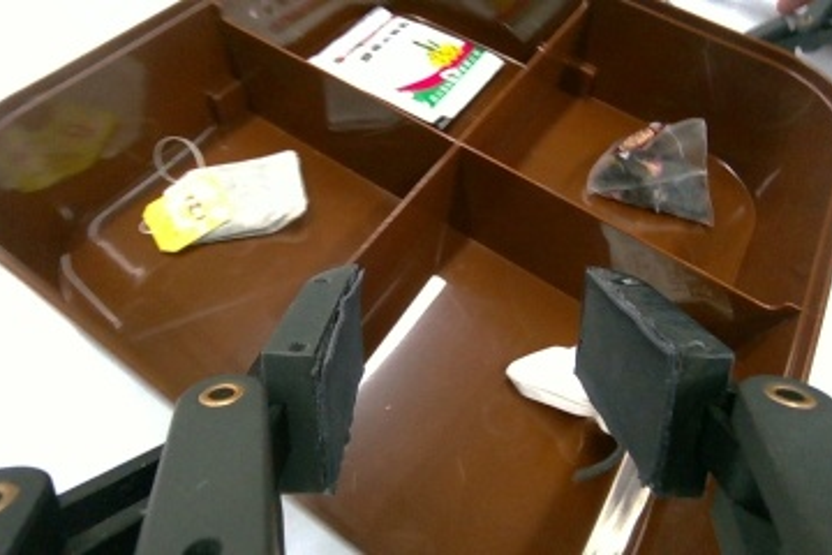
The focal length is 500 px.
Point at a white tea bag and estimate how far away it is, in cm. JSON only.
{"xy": [558, 380], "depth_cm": 17.8}
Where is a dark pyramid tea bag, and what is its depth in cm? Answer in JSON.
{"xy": [652, 174], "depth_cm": 22.4}
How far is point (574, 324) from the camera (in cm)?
20.3
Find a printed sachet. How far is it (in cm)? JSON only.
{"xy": [419, 63], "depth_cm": 26.7}
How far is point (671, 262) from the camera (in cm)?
16.8
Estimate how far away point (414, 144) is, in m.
0.198
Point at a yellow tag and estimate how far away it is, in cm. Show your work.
Pixel: (183, 216)
Opposite edges: (153, 232), (223, 187)
Apparent size = sqrt((223 - 153)^2 + (232 - 187)^2) = 83 px
Physical size ≈ 3.3 cm
Depth = focal length * physical size / apparent size = 500 * 3.3 / 83 = 19.9 cm
